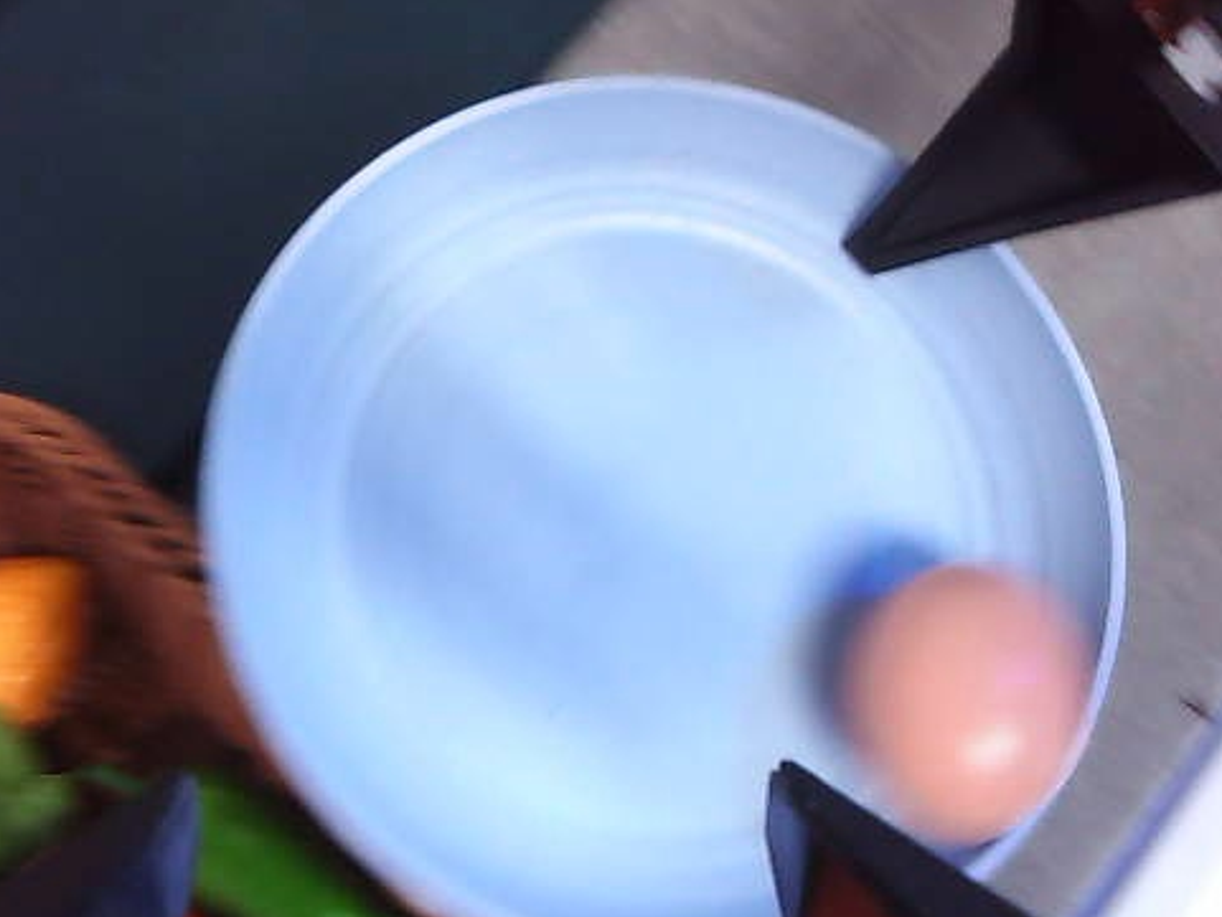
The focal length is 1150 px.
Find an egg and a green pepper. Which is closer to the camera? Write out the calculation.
Egg: pixel (966, 671), depth ≈ 22.7 cm
Green pepper: pixel (268, 875), depth ≈ 28.1 cm
Comparison: 22.7 < 28.1
Closer: egg
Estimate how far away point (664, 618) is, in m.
0.26
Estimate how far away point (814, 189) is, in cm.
25.7
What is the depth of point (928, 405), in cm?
26.4
